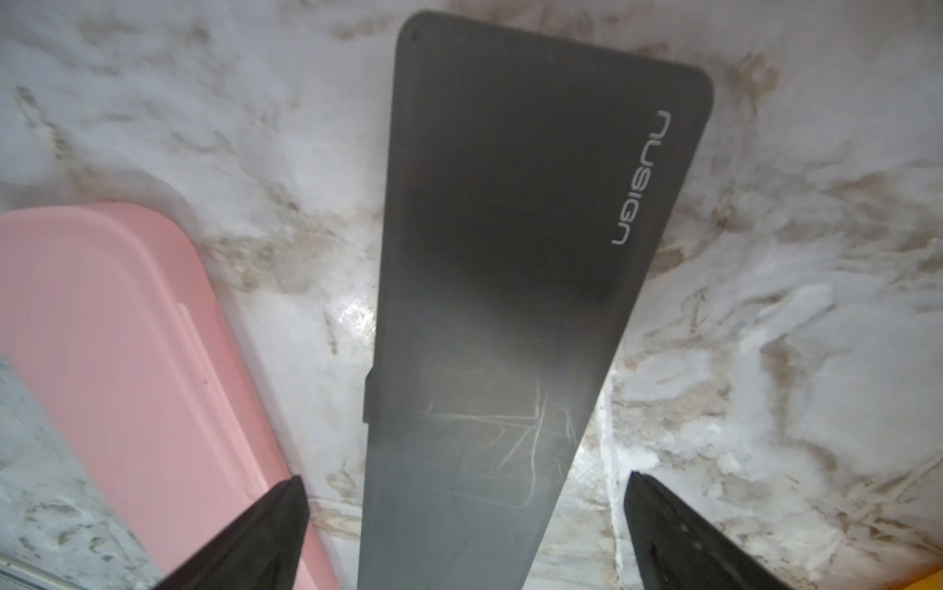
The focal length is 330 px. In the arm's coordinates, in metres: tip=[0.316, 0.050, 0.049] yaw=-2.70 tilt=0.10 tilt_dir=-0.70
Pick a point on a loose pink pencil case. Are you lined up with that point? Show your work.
Loose pink pencil case: at (101, 332)
Spot straight below the gripper: (468, 454)
Error right in the image ≈ -0.126 m
Error up in the image ≈ 0.034 m
Image right, in the arm's axes = (cos(yaw), sin(yaw)) = (cos(-2.70), sin(-2.70)) = (-0.904, -0.427)
Image up, in the arm's axes = (-sin(yaw), cos(yaw)) = (0.427, -0.904)
Move = error right × image right + error up × image up = -0.126 × (-0.904, -0.427) + 0.034 × (0.427, -0.904) = (0.128, 0.023) m
Goal = tip + move = (0.316, 0.050) + (0.128, 0.023) = (0.444, 0.073) m
Length of the move = √(0.128² + 0.023²) = 0.130 m
Lined up (within 0.02 m)? 0.130 ≥ 0.02, so no
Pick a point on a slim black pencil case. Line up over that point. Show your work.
Slim black pencil case: at (510, 255)
Spot straight below the gripper: (468, 454)
Error right in the image ≈ 0.011 m
Error up in the image ≈ 0.062 m
Image right, in the arm's axes = (cos(yaw), sin(yaw)) = (cos(-2.70), sin(-2.70)) = (-0.904, -0.427)
Image up, in the arm's axes = (-sin(yaw), cos(yaw)) = (0.427, -0.904)
Move = error right × image right + error up × image up = 0.011 × (-0.904, -0.427) + 0.062 × (0.427, -0.904) = (0.017, -0.061) m
Goal = tip + move = (0.316, 0.050) + (0.017, -0.061) = (0.333, -0.011) m
Length of the move = √(0.017² + (-0.061)²) = 0.063 m
Lined up to begin with (within 0.02 m)? 0.063 ≥ 0.02, so no
